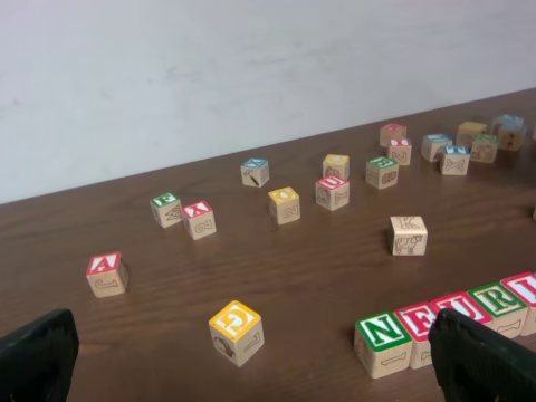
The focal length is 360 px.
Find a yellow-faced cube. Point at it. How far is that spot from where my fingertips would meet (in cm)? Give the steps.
Where the fingertips would meet: at (247, 330), depth ≈ 9.5 cm
Yellow-faced cube: at (284, 197), depth ≈ 42.5 cm
Ahead = object depth − fingertip depth = 42.5 − 9.5 = 33.0 cm
Right of the fingertips ≈ 4.0 cm
Down from the fingertips ≈ -3.9 cm
Straight-line distance = √(ahead² + right² + down²) = √(33.0² + 4.0² + (-3.9)²) = 33.5 cm
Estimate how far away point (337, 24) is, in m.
0.585
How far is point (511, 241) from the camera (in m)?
0.358
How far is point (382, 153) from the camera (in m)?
0.567
